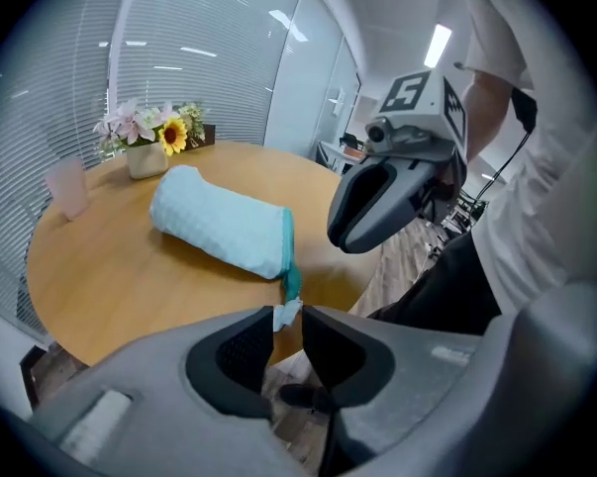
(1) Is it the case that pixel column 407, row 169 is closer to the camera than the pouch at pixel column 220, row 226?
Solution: Yes
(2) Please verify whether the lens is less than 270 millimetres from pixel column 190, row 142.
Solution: No
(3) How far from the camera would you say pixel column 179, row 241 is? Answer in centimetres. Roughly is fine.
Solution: Close to 15 centimetres.
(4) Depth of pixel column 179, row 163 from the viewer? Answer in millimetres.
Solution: 337 millimetres or so.
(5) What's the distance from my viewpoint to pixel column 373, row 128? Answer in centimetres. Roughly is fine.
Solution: That's 12 centimetres.
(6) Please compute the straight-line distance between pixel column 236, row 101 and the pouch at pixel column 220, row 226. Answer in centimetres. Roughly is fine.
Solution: 115 centimetres or so.
